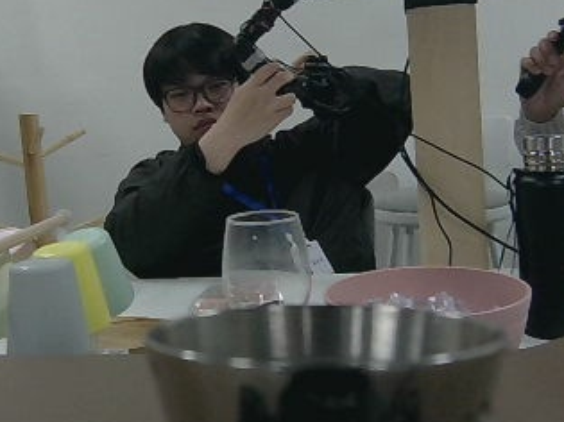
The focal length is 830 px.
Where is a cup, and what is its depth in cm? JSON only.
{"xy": [264, 253], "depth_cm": 68.9}
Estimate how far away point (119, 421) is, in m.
0.526
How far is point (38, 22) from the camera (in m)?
2.570
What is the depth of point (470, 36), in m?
1.151
